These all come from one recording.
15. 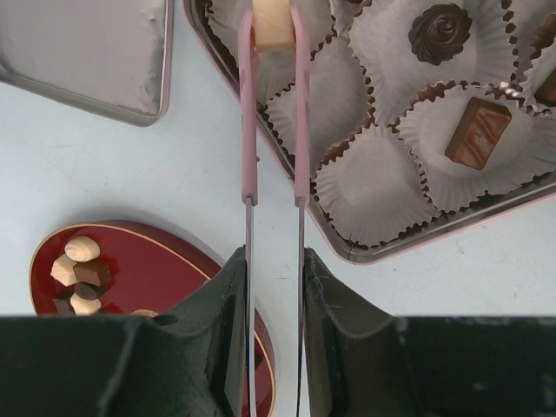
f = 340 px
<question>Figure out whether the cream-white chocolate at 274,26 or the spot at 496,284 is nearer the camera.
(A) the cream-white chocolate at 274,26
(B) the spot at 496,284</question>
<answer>A</answer>
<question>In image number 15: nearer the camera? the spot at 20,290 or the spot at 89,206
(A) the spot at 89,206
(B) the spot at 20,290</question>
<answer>A</answer>
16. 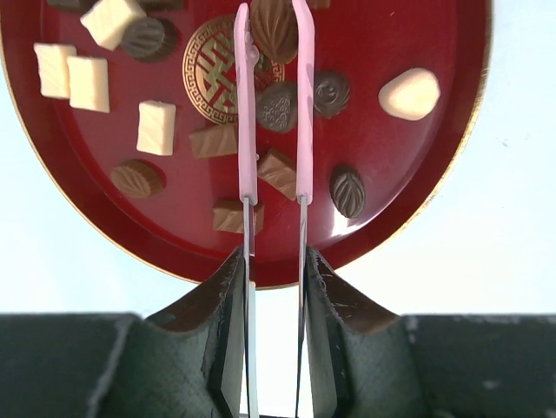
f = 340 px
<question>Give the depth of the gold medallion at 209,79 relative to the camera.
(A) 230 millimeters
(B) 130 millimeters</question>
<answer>A</answer>
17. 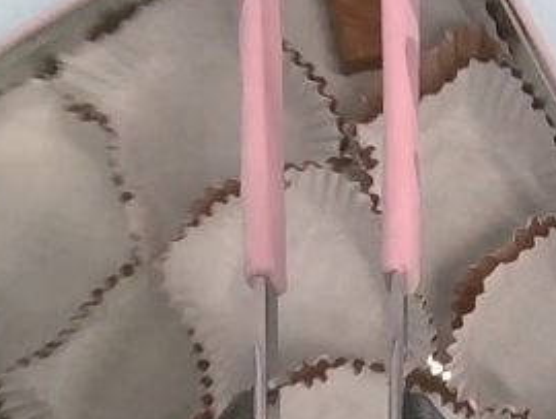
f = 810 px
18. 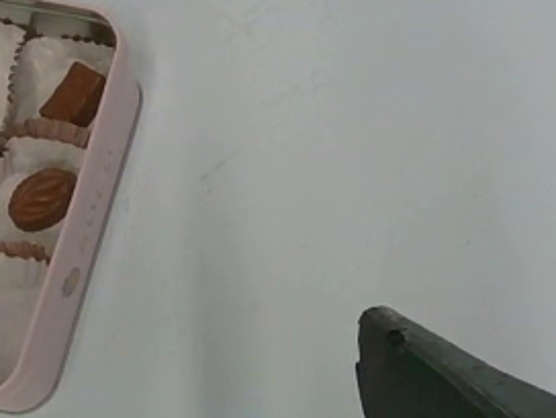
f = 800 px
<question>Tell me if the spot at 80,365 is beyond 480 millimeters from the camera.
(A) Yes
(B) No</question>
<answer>B</answer>
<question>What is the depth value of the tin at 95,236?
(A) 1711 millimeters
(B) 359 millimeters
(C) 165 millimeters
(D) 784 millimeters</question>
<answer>B</answer>
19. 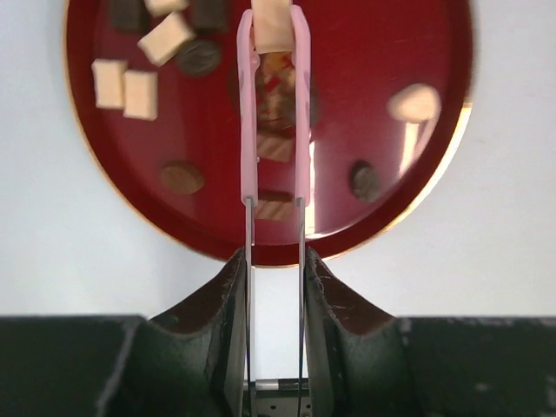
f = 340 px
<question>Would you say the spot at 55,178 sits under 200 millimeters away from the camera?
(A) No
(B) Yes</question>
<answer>A</answer>
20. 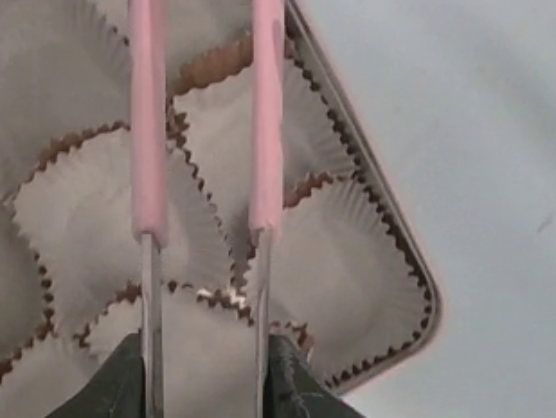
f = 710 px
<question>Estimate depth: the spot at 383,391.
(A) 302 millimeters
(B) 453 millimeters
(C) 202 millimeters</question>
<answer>A</answer>
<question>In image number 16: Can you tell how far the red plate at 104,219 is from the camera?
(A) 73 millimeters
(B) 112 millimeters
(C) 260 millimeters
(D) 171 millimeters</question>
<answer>C</answer>
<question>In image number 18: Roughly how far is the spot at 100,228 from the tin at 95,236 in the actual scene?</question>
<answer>6 millimeters</answer>
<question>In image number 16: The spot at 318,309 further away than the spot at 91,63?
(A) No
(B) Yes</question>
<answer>A</answer>
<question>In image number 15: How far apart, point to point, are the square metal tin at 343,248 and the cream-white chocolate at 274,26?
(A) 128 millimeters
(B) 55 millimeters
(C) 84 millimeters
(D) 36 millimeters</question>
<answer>A</answer>
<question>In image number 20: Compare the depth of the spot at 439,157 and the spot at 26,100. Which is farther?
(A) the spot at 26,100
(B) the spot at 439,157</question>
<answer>B</answer>
